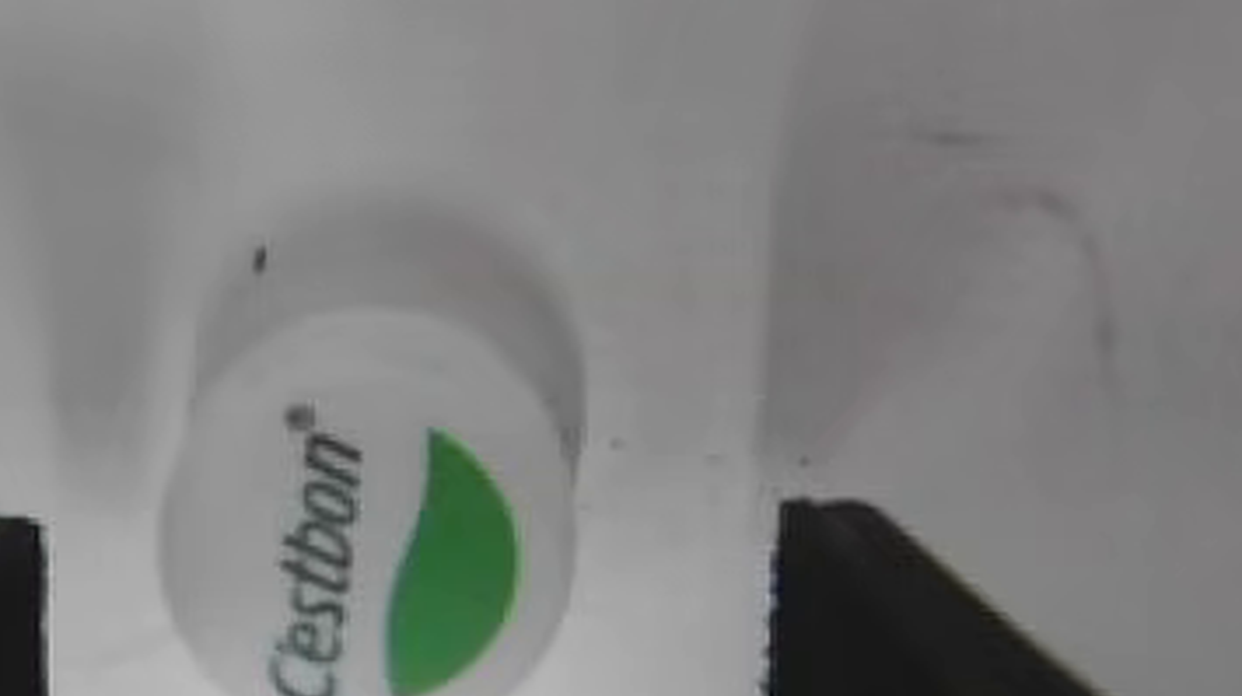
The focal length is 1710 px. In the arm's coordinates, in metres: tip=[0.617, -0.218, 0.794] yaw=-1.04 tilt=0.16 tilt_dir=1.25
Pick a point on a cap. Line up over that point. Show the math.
Cap: pixel (369, 505)
Where the gripper would land: (416, 605)
Offset right in the picture ~ -0.004 m
Offset up in the picture ~ 0.008 m
Picture right, in the arm's axes = (cos(yaw), sin(yaw)) = (cos(-1.04), sin(-1.04)) = (0.506, -0.862)
Picture up, in the arm's axes = (-sin(yaw), cos(yaw)) = (0.862, 0.506)
Move = offset right * picture right + offset up * picture up = -0.004 * (0.506, -0.862) + 0.008 * (0.862, 0.506) = (0.005, 0.007) m
Target = tip + move = (0.617, -0.218) + (0.005, 0.007) = (0.622, -0.211) m
Distance to move = sqrt(0.005**2 + 0.007**2) = 0.009 m
Lined up before moving (within 0.02 m)? 0.009 < 0.02, so yes
